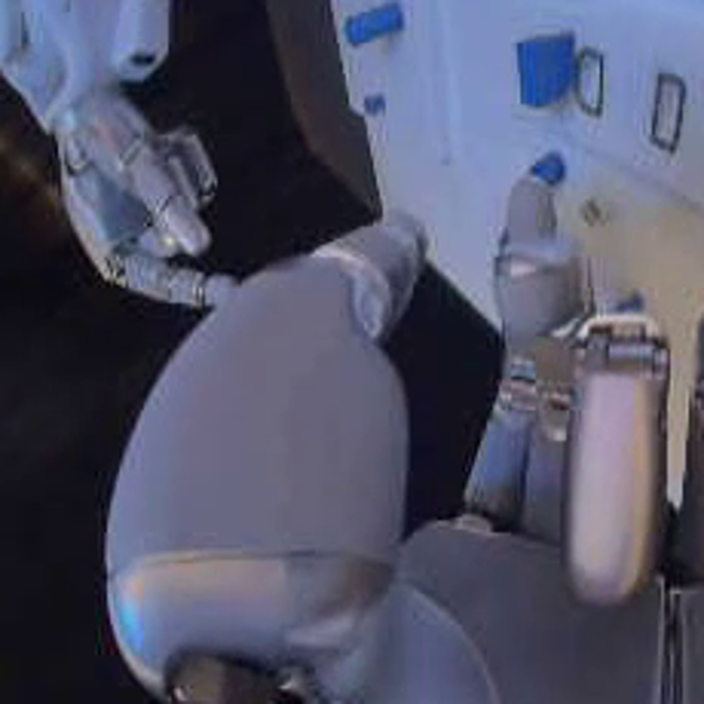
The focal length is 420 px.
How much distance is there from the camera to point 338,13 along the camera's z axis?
11.63 inches

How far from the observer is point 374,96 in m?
0.296

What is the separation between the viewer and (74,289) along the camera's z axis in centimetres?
97.1

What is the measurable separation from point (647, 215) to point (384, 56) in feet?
0.667

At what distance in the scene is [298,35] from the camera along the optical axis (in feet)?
1.438

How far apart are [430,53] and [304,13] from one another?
25.4 cm

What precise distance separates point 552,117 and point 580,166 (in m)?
0.023

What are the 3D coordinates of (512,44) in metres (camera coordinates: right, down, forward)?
(0.072, -0.117, 0.162)

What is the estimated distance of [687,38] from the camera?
87 mm

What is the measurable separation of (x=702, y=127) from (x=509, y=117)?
10.8cm

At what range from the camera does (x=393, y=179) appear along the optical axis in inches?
13.41

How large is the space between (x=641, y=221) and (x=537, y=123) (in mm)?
64

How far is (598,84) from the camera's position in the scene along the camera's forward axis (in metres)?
0.129

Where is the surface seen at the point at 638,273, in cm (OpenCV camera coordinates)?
(13.0, -2.7, 15.6)

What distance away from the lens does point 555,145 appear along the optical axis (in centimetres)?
17.2

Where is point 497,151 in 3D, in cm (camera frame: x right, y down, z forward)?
(8.1, -9.2, 21.2)

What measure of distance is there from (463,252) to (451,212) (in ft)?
0.084

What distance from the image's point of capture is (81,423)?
2.948ft
